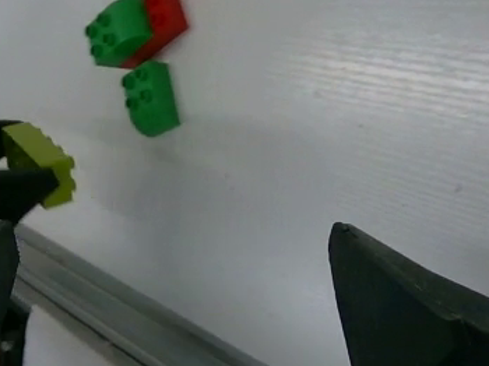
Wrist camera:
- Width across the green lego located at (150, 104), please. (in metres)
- About 0.035 m.
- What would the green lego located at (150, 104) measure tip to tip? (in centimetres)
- close to 5.0 cm
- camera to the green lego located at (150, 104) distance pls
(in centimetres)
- About 38.6 cm from the camera.
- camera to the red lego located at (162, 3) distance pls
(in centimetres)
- About 37.5 cm from the camera.
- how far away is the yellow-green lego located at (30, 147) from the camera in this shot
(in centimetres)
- Roughly 34.5 cm from the viewpoint.
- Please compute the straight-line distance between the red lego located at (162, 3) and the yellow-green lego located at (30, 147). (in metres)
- approx 0.132 m
